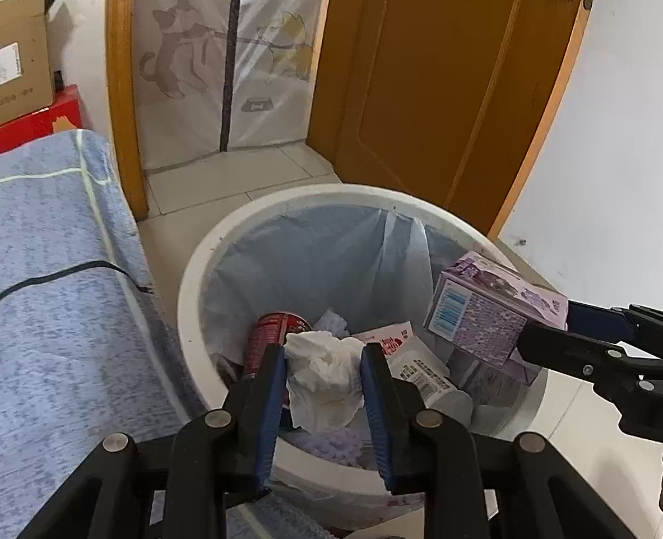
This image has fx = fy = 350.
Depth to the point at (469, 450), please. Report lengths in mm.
66 mm.
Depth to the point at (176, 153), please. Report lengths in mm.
1193 mm.
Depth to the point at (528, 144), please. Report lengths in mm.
525 mm.
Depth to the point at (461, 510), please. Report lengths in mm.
49 mm.
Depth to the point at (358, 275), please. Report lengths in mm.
317 mm.
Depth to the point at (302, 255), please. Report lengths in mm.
293 mm.
